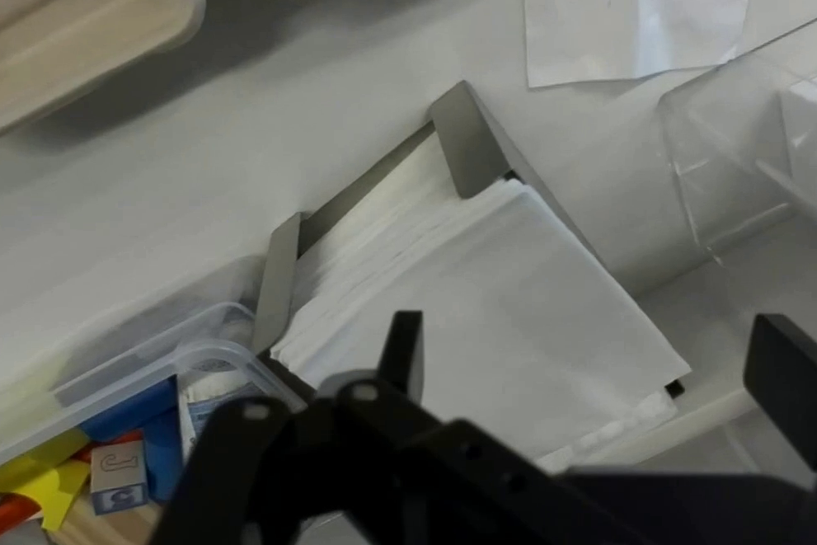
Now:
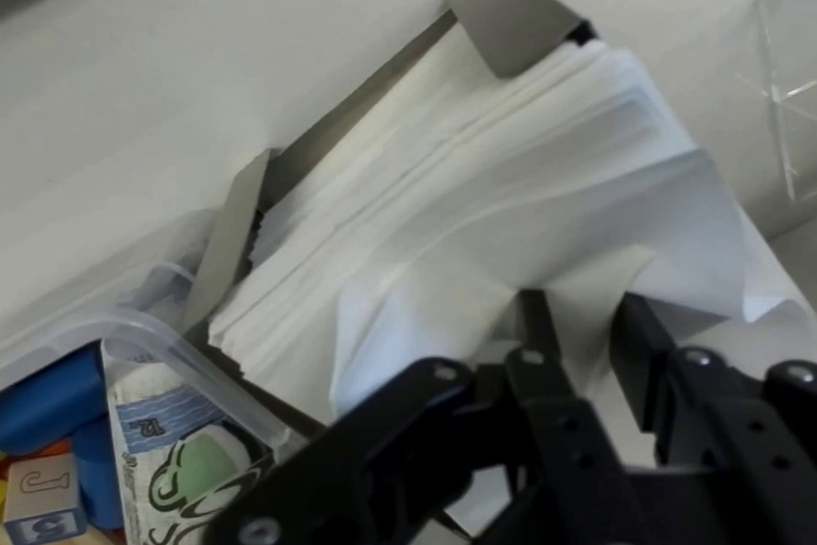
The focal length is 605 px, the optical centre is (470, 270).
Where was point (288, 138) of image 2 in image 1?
[314, 205]
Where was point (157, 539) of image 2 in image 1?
hidden
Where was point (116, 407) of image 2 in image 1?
[187, 404]
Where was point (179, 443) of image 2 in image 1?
hidden
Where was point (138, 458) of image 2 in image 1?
hidden
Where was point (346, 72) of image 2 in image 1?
[357, 158]
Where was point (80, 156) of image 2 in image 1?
[159, 218]
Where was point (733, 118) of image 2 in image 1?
[647, 186]
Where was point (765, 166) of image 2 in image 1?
[675, 220]
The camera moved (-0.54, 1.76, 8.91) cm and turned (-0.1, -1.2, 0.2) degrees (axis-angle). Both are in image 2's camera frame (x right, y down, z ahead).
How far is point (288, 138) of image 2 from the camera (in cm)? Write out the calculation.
Same point in image 1: (314, 205)
Lens distortion: small
Corrected for the turn = (314, 205) rotated by (0.1, 1.2, -0.2) degrees = (327, 205)
Disparity in y = 205 − 138 = 67 px
Pixels from centre = 205 − 270 = -65 px
Depth = (focal length × move down − pixels from centre × move ahead) / disparity = (605 × 1.76 − (-65) × 8.91) / 67 = (1064.8 − (-579.15)) / 67 = 1643.95 / 67 = 24.5 cm
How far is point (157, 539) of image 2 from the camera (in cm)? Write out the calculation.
Same point in image 1: hidden, so can't triangulate
Estimated depth ≈ 24.5 cm
